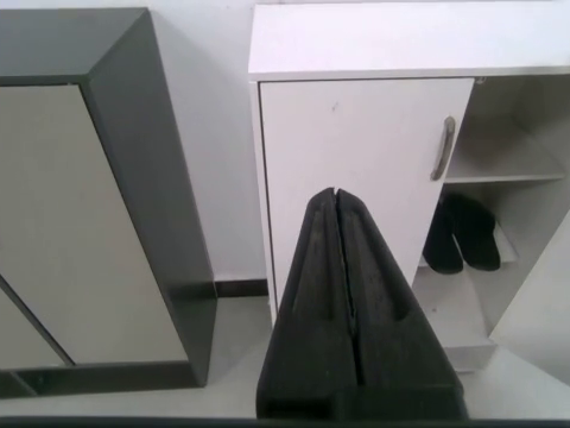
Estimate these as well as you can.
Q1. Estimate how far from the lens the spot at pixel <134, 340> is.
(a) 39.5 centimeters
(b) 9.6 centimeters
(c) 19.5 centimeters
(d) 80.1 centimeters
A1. (d)

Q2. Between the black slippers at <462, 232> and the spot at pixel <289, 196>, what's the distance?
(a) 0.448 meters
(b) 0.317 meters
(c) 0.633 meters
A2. (a)

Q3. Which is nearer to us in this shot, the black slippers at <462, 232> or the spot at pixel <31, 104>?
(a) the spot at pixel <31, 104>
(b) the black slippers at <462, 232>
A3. (a)

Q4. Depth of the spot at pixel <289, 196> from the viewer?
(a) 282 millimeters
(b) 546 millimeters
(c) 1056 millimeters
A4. (b)

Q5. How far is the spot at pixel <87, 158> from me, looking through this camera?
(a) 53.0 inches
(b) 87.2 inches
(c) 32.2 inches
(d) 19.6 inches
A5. (d)

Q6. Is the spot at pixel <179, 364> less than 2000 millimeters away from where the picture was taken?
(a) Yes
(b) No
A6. (a)

